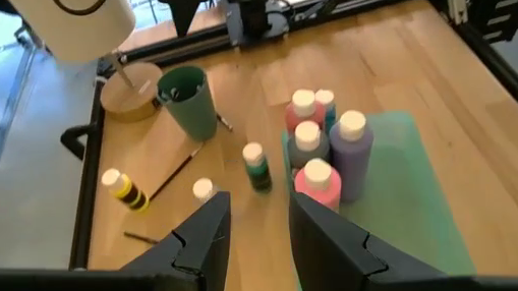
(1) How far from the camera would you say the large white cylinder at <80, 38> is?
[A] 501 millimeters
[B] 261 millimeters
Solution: A
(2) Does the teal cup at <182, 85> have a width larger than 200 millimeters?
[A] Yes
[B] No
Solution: B
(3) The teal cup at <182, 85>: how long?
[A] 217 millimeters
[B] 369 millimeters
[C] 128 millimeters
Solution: C
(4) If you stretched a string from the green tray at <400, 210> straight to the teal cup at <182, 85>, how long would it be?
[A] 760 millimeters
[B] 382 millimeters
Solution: B
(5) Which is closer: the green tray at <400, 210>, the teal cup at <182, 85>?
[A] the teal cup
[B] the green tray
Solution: B
